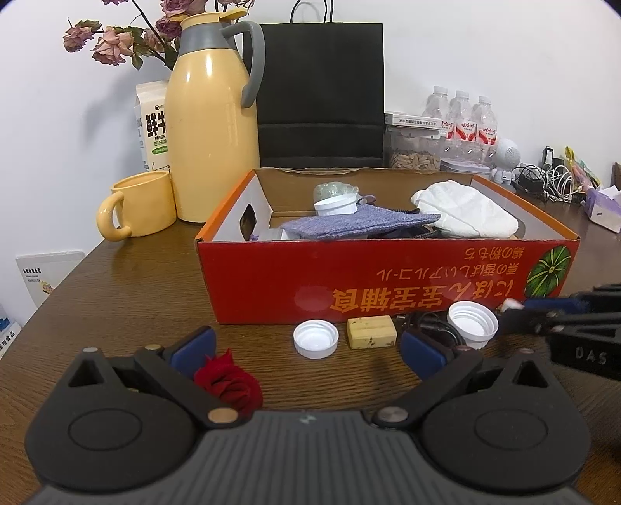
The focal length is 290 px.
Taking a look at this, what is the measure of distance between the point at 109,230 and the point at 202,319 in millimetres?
215

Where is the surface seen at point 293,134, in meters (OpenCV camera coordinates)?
(-0.028, -0.222, 0.482)

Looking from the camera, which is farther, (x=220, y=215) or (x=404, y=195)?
(x=404, y=195)

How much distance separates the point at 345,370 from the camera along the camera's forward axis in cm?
17.3

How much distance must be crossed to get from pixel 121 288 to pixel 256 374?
18.9 cm

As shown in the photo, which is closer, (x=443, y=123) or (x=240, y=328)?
(x=240, y=328)

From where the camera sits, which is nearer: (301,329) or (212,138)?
(301,329)

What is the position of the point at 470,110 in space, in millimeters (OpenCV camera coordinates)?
(382, -354, 543)

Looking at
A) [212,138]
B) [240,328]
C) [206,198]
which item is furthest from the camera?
[206,198]

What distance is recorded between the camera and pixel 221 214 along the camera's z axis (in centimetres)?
22.5

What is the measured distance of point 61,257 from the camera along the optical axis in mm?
670

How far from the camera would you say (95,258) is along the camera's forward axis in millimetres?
316

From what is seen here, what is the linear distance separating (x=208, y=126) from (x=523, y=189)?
73.6 centimetres

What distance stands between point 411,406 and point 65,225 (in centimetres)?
94.9

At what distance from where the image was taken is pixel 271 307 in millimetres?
200

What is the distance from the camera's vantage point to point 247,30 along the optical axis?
0.28 m

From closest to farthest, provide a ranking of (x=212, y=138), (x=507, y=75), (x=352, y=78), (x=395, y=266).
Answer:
1. (x=395, y=266)
2. (x=212, y=138)
3. (x=352, y=78)
4. (x=507, y=75)

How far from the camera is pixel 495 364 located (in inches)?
3.12

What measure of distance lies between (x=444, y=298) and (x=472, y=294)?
27mm

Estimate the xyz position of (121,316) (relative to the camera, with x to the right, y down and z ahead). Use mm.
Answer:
(-169, 51, 220)

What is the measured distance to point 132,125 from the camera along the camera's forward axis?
53.3 centimetres

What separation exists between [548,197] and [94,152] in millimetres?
1184

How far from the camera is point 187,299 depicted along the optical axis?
0.24 m
